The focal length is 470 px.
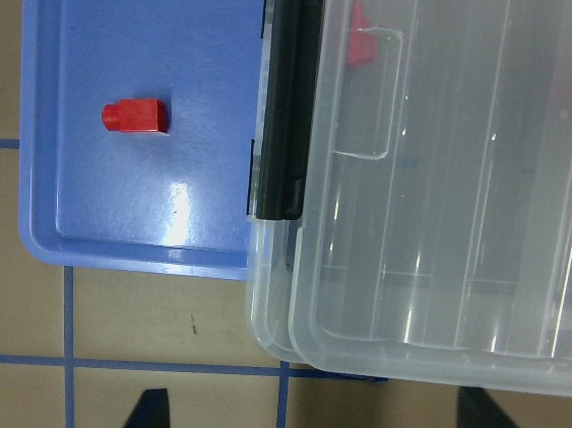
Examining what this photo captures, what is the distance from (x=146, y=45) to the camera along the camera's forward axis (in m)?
0.473

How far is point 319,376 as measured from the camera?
1.707ft

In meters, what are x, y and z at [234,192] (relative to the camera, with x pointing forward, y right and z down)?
(0.492, -0.054, -0.023)

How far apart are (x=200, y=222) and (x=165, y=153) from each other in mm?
80

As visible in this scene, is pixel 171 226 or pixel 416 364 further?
pixel 171 226

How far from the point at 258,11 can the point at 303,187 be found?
0.775ft

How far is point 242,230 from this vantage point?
0.496 metres

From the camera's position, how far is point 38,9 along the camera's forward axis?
0.451 m

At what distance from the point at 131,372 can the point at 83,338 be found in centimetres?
6.4

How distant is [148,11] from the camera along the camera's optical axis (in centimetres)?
47.0

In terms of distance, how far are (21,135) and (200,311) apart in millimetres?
253

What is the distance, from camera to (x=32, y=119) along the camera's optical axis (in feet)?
1.508

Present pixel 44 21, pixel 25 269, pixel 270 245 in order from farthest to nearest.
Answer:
pixel 25 269
pixel 44 21
pixel 270 245

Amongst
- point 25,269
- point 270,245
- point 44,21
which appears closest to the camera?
point 270,245

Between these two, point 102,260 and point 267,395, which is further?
point 267,395

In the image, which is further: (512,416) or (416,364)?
(512,416)

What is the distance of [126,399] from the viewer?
0.520 metres

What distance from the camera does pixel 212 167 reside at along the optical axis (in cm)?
48.9

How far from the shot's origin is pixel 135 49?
47.4 cm

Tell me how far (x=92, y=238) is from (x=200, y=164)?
0.140m

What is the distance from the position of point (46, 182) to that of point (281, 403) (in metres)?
0.346

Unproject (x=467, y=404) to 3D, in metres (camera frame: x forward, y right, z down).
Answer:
(0.137, 0.053, 0.056)

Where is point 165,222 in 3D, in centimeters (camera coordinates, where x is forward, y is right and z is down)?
(49.5, -12.8, 0.9)
